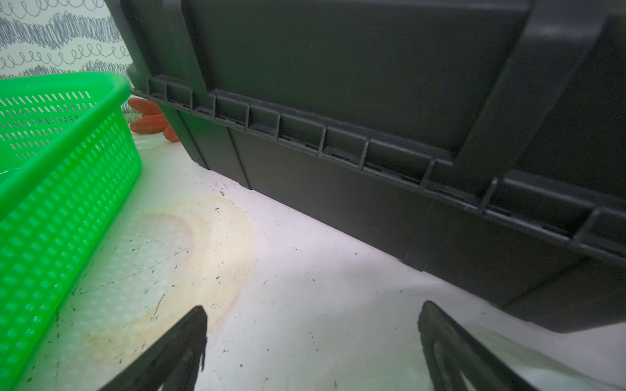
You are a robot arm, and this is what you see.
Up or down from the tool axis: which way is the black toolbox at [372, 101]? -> Up.
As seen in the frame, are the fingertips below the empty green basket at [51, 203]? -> Yes.
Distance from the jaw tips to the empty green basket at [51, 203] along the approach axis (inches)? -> 3 in.
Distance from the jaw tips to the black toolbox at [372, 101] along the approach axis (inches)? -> 2 in.
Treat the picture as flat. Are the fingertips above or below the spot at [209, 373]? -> Above.
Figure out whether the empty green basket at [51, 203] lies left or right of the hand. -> Left.
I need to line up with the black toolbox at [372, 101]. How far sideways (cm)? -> Right 3 cm.
